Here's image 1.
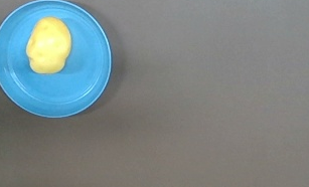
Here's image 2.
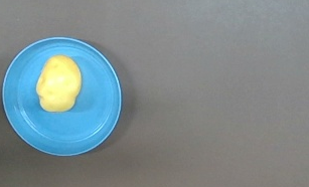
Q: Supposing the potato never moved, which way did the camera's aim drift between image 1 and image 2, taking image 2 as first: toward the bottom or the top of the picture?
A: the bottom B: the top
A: A
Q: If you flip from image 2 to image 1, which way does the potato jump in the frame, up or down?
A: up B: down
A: A
